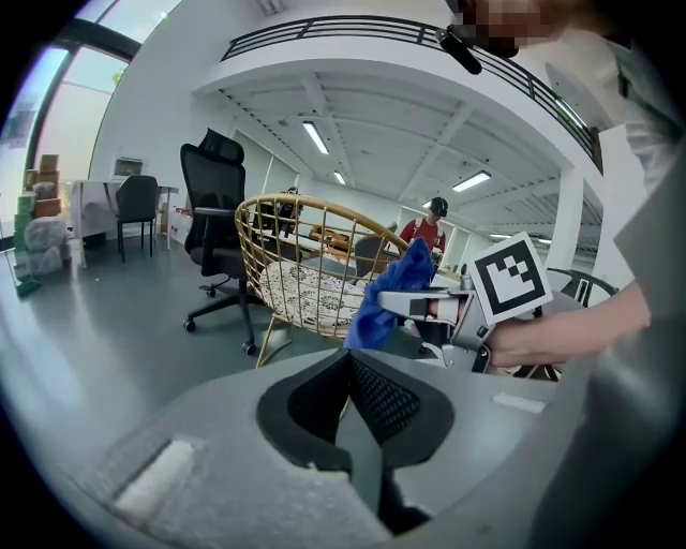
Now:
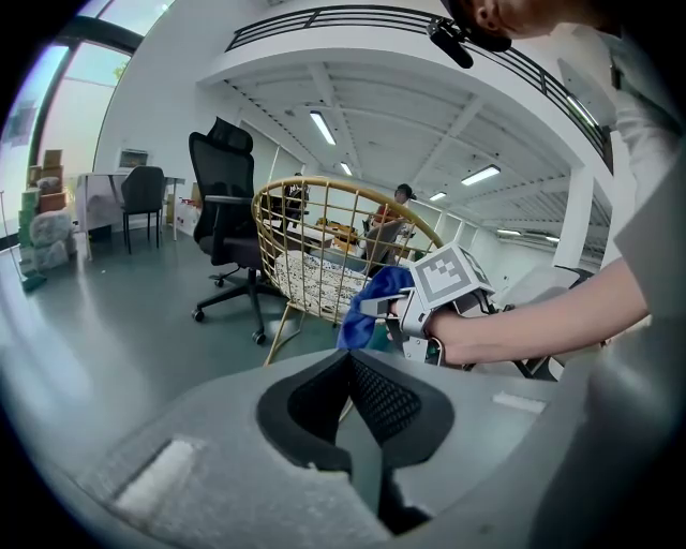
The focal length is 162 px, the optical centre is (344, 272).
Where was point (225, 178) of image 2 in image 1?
[216, 189]
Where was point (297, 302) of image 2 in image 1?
[281, 314]
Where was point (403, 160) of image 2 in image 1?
[395, 168]
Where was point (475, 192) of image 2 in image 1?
[467, 198]
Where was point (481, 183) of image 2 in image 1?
[473, 189]
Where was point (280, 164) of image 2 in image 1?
[274, 173]
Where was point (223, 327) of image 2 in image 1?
[214, 337]
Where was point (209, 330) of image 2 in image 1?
[200, 340]
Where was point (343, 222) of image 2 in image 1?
[338, 230]
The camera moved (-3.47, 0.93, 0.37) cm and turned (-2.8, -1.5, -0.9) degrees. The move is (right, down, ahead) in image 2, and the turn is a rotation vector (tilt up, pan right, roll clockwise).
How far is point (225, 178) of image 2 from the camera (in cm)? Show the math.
Same point in image 1: (216, 189)
Lens distortion: too large to triangulate
Depth ≈ 73.4 cm
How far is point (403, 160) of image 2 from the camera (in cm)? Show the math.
Same point in image 1: (395, 168)
Lens distortion: too large to triangulate
Depth ≈ 337.8 cm
